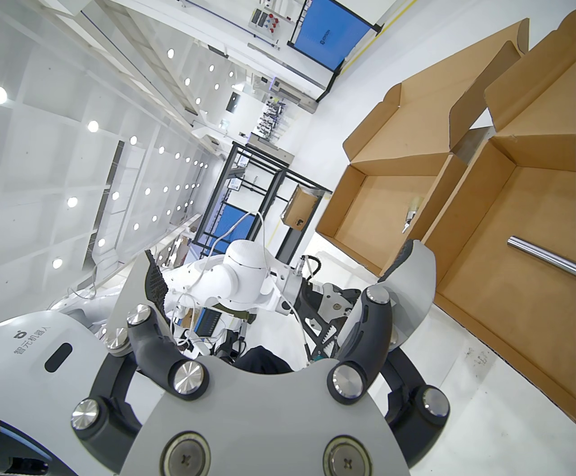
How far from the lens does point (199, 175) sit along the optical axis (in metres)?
6.02

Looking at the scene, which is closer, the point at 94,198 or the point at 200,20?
the point at 200,20

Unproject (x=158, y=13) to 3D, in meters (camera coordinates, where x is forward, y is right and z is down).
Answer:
(3.112, -1.797, -3.361)

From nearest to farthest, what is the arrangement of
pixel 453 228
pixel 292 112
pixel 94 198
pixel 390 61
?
pixel 453 228, pixel 390 61, pixel 94 198, pixel 292 112

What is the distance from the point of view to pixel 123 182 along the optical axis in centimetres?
437.8

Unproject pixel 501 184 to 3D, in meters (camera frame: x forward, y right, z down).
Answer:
(0.262, 0.305, -0.060)

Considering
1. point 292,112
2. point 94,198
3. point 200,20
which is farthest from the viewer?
point 292,112

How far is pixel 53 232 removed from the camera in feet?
10.96

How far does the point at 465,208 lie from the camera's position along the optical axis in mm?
270

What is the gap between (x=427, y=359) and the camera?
280 mm

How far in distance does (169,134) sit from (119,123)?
4.620ft

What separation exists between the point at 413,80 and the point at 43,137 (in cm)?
421.0

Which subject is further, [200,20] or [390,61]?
[200,20]

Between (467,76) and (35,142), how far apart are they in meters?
4.29

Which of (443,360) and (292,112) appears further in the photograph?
(292,112)

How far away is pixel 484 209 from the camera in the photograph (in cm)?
27.2

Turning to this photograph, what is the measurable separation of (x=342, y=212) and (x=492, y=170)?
0.37 metres

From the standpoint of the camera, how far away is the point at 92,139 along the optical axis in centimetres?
345.9

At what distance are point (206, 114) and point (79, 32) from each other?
307.6 cm

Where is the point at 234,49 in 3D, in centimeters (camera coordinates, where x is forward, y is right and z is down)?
(356.8, -68.3, -307.8)

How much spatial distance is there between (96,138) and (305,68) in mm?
3773

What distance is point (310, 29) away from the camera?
10.275 ft

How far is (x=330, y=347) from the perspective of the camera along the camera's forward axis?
0.24 metres
